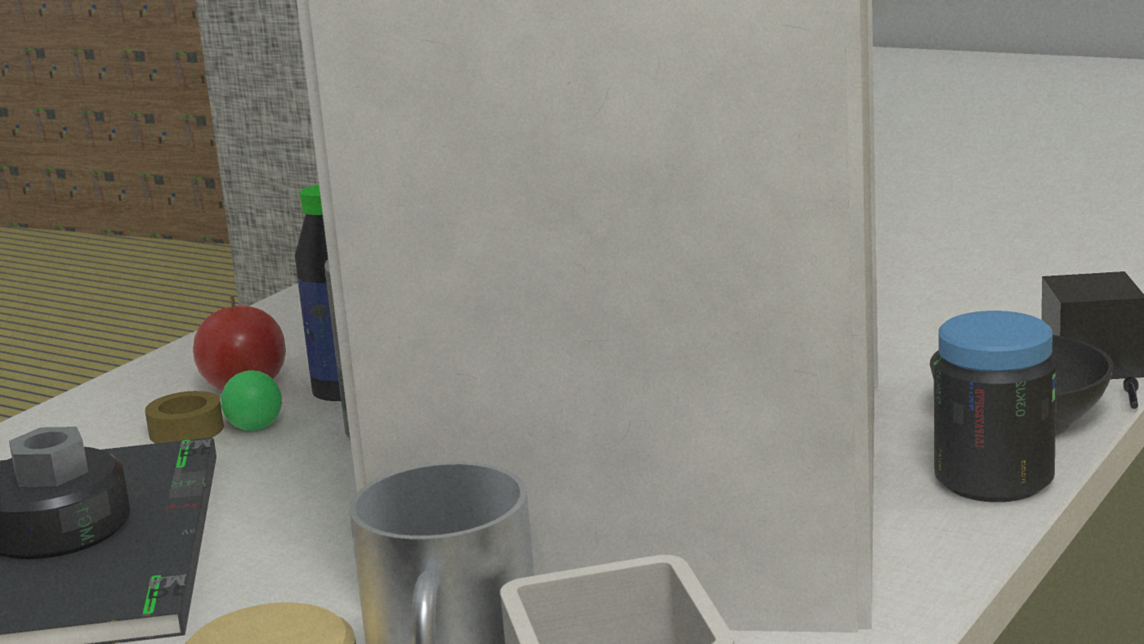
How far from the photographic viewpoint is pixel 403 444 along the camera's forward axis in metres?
0.91

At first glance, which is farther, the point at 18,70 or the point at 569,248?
the point at 18,70

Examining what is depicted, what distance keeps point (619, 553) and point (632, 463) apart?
5.0 centimetres

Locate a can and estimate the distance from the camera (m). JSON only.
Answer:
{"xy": [62, 510], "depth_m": 1.011}

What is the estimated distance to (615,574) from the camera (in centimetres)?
81.5

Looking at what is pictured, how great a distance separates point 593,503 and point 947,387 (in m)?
0.24

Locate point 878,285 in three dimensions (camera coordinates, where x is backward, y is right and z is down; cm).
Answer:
(-139.7, 23.4, -2.8)

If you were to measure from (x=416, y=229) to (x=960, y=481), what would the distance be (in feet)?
1.19

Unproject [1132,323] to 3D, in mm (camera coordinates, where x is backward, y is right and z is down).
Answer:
(-1176, 361, 1)

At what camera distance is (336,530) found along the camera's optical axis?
1.06 meters

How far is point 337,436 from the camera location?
119.3 centimetres

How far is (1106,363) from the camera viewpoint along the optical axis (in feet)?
3.68

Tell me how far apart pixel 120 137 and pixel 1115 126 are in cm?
347.7

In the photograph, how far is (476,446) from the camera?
2.969ft

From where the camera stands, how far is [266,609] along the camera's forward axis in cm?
90.1

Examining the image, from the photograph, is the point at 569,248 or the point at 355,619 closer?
the point at 569,248

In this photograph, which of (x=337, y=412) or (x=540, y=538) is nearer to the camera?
(x=540, y=538)

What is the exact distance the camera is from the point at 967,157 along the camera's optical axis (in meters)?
1.73
